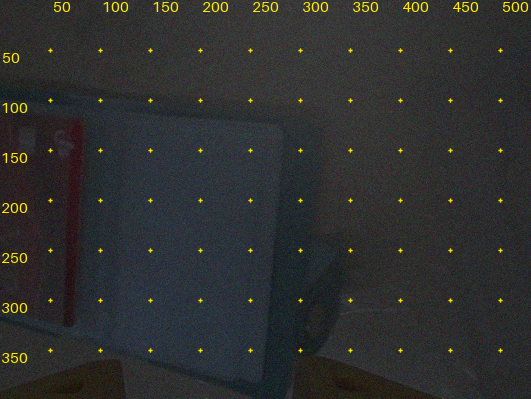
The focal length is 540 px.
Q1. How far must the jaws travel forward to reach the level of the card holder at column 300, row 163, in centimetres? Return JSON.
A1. {"result_cm": 10}

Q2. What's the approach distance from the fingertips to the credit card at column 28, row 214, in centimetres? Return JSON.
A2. {"result_cm": 13}

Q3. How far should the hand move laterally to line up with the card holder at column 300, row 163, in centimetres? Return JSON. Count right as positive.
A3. {"right_cm": 3}

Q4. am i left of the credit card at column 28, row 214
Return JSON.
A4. {"result": false}

